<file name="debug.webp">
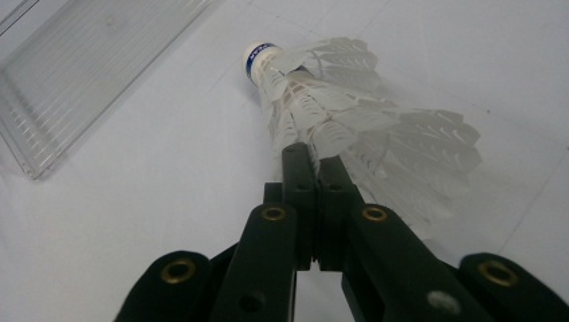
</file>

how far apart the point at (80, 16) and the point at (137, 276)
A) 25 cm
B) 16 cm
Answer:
A
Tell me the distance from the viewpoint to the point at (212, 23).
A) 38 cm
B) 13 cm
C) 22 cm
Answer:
C
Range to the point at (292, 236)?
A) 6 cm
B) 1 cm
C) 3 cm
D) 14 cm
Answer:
A
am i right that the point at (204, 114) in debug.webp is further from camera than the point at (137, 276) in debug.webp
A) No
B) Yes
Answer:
B
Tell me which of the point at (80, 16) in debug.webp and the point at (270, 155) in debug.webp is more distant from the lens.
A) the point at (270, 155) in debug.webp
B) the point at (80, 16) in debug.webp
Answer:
B
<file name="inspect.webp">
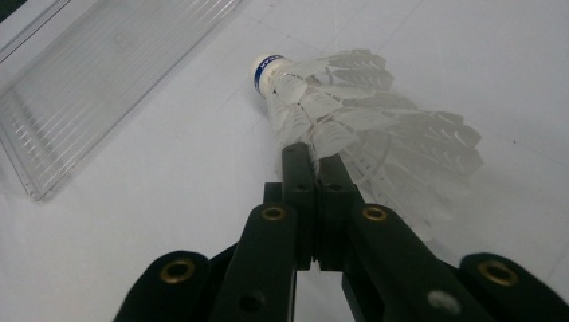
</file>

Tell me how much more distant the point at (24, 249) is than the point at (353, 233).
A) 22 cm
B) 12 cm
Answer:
B
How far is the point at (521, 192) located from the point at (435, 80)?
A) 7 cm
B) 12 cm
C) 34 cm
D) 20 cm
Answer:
A
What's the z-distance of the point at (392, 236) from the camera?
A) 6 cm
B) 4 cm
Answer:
A
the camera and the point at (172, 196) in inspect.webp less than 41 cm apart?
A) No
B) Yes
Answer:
B
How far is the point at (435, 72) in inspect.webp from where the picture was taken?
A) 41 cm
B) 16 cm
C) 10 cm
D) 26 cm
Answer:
B
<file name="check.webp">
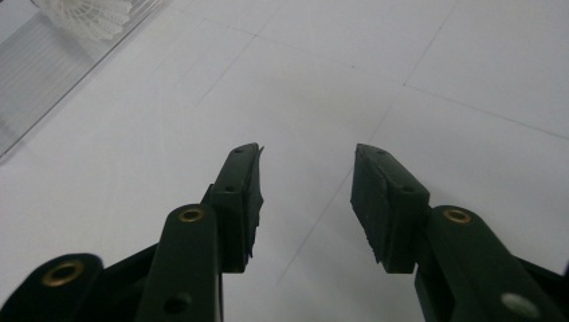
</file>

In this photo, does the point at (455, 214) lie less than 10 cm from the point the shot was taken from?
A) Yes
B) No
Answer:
A
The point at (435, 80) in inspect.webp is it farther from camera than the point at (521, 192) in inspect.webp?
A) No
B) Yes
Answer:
B
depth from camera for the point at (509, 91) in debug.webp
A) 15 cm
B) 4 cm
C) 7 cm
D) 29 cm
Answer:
A
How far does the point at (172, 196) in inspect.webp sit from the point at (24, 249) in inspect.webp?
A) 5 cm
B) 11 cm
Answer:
B
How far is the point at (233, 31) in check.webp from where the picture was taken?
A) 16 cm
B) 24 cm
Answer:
B
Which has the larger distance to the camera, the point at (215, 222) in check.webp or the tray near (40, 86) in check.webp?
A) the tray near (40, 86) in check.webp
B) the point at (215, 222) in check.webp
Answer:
A
